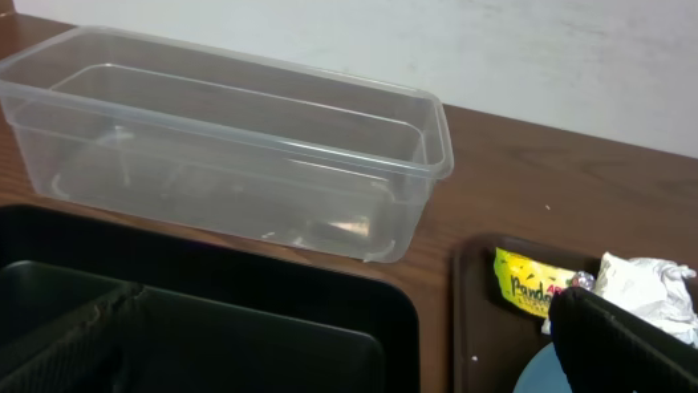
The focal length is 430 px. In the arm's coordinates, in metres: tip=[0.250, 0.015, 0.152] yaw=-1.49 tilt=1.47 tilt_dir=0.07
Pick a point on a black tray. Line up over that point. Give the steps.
Black tray: pixel (276, 327)
Spot straight below the gripper: below the picture
Error right in the picture ~ -0.018 m
Error up in the picture ~ 0.109 m
Picture right, in the arm's axes = (cos(yaw), sin(yaw)) = (cos(-1.49), sin(-1.49)) = (0.081, -0.997)
Picture up, in the arm's axes = (-sin(yaw), cos(yaw)) = (0.997, 0.081)
Move = error right * picture right + error up * picture up = -0.018 * (0.081, -0.997) + 0.109 * (0.997, 0.081) = (0.107, 0.027) m
Goal = tip + move = (0.250, 0.015) + (0.107, 0.027) = (0.357, 0.042) m
Length of the move = sqrt(0.107**2 + 0.027**2) = 0.110 m
Lined up before the move (within 0.02 m)? 0.110 >= 0.02, so no
